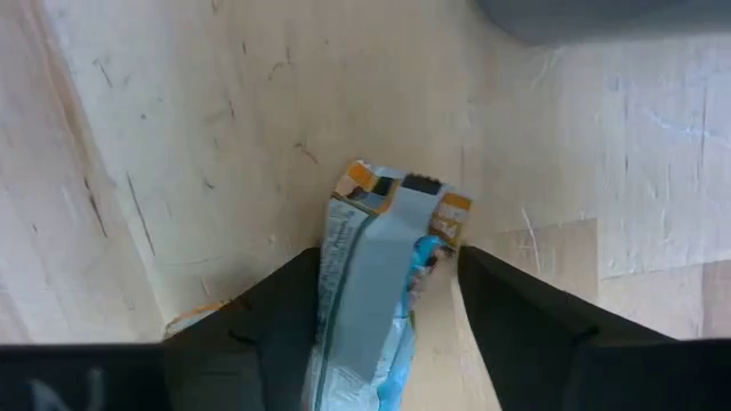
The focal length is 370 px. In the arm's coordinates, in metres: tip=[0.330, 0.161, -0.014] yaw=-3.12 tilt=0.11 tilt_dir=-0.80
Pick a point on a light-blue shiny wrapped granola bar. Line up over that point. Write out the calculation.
Light-blue shiny wrapped granola bar: at (377, 263)
Going straight down, the gripper lands at: (398, 265)
Offset right in the picture ≈ -0.006 m
Offset up in the picture ≈ 0.011 m
Picture right, in the arm's axes = (cos(yaw), sin(yaw)) = (cos(-3.12), sin(-3.12)) = (-1.000, -0.022)
Picture up, in the arm's axes = (-sin(yaw), cos(yaw)) = (0.022, -1.000)
Move = offset right · picture right + offset up · picture up = -0.006 · (-1.000, -0.022) + 0.011 · (0.022, -1.000) = (0.006, -0.011) m
Target = tip + move = (0.330, 0.161) + (0.006, -0.011) = (0.336, 0.150) m
Distance to move = √(0.006² + (-0.011)²) = 0.013 m
Lined up before moving (within 0.02 m)? 0.013 < 0.02, so yes
